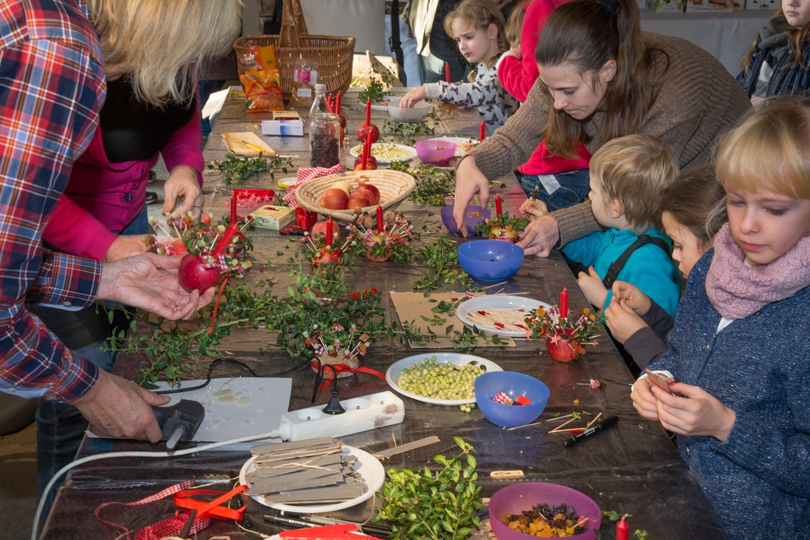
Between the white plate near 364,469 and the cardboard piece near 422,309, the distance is 0.51 m.
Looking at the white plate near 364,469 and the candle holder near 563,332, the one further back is the candle holder.
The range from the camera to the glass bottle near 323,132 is 2.76 m.
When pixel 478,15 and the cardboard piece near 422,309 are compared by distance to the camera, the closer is the cardboard piece near 422,309.
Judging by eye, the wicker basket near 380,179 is 2.63 m from the camera.
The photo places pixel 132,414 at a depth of 1.70 m.
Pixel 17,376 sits 1.61 m from the camera.
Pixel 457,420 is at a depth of 1.80 m.
